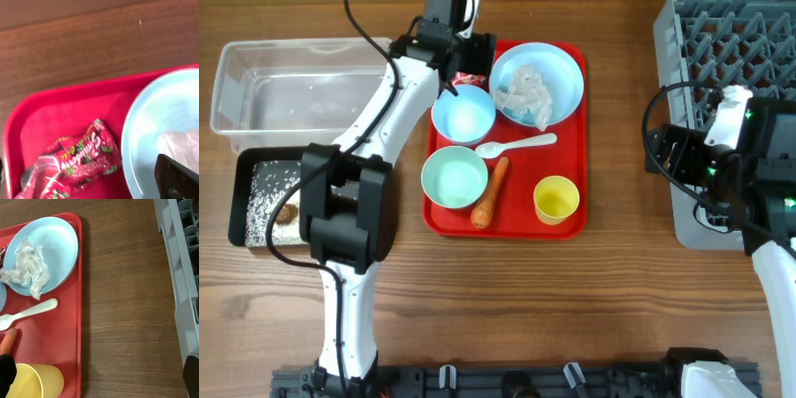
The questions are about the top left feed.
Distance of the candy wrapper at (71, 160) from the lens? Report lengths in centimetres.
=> About 17.8cm
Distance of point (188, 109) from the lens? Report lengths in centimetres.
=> About 22.0cm
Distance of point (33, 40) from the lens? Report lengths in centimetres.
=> About 22.4cm
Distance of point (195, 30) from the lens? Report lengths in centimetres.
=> About 25.9cm
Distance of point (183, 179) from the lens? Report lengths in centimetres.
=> About 7.4cm
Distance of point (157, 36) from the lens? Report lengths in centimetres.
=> About 24.9cm
